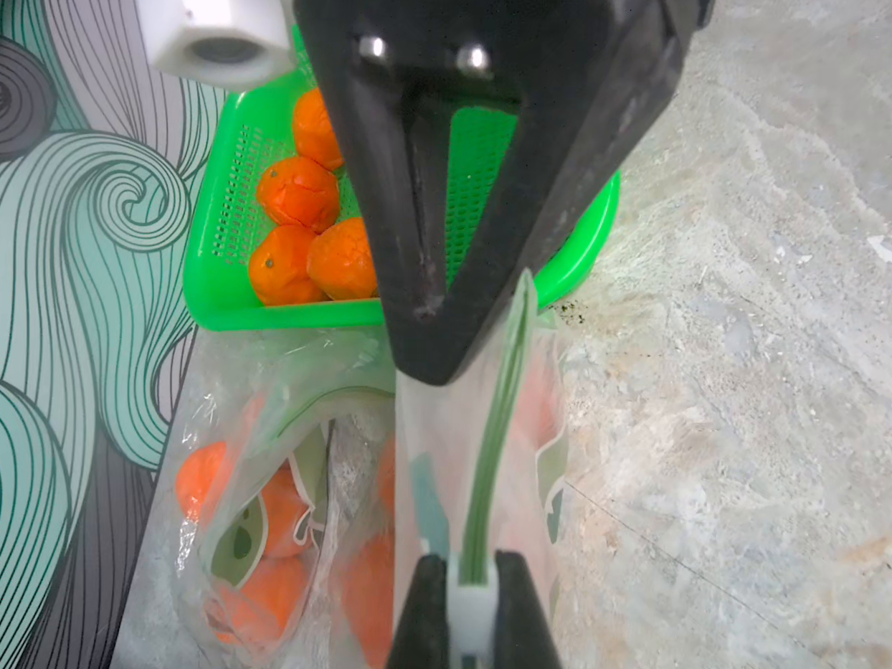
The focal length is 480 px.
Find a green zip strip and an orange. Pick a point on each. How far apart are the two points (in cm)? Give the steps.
Green zip strip: at (523, 310), depth: about 9.7 cm
Orange: at (297, 190), depth: about 43.6 cm
Difference across the image: about 18.6 cm
Depth difference = 43.6 - 9.7 = 33.9 cm
Straight-line distance = sqrt(difference across the image^2 + depth difference^2) = sqrt(18.6^2 + 33.9^2) = 38.7 cm
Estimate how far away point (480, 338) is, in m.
0.100
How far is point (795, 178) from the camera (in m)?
0.288
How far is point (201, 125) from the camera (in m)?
0.610
